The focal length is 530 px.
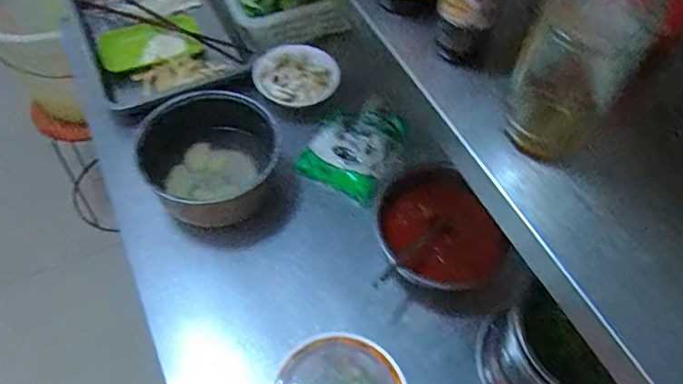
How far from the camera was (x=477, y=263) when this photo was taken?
2.397 feet

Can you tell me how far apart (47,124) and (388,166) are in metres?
0.962

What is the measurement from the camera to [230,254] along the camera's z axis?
77.7cm

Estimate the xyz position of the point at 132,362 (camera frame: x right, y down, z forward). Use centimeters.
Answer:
(-65.4, 53.4, 160.8)

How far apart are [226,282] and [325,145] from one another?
0.283 m

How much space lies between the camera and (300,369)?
591mm

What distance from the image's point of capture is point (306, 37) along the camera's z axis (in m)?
1.019

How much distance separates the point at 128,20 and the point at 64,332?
1.019 m

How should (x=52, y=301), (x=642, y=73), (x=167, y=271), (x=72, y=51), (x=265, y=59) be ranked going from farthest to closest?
1. (x=52, y=301)
2. (x=72, y=51)
3. (x=265, y=59)
4. (x=167, y=271)
5. (x=642, y=73)

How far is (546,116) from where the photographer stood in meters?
0.413

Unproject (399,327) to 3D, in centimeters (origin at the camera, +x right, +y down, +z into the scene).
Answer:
(8.0, 18.9, 72.8)

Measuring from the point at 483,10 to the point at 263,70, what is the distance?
1.872 ft

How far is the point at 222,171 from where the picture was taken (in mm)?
821

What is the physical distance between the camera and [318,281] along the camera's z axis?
750mm

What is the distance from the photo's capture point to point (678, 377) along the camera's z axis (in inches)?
18.18

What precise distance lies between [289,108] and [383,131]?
6.72 inches

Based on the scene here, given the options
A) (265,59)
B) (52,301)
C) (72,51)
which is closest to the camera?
(265,59)

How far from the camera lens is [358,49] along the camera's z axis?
1083mm

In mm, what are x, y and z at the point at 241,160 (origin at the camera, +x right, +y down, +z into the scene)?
(-157, -49, 822)

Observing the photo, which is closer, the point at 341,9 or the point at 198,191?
the point at 198,191

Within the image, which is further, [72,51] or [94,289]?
[94,289]

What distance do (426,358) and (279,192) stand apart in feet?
1.047
